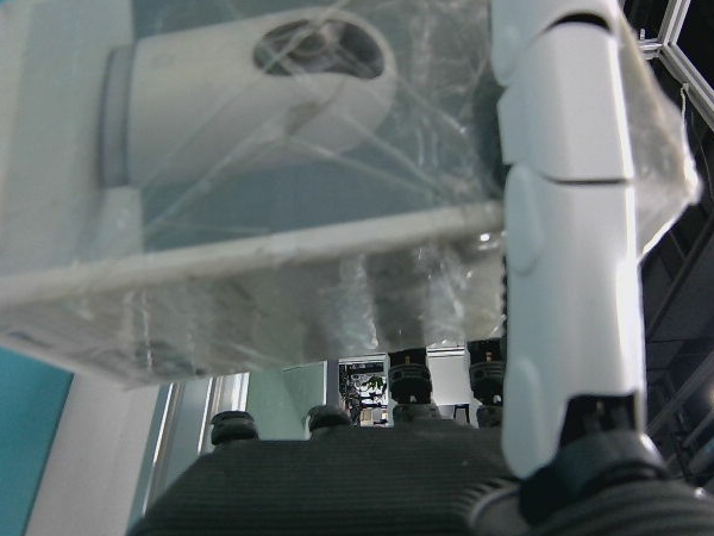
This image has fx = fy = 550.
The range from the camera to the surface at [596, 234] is 0.069 m.
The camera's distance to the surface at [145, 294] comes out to 0.108 m.
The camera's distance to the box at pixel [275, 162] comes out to 0.107 m.
